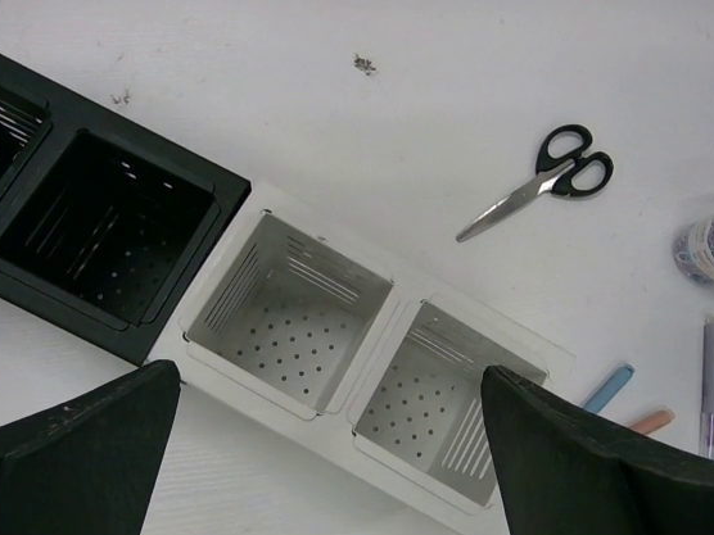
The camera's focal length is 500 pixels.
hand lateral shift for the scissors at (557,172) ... right 18.4 centimeters
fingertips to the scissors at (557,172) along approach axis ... 28.1 centimeters
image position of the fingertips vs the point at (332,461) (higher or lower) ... higher
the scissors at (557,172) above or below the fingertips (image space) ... above
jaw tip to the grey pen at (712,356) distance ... 39.9 centimeters
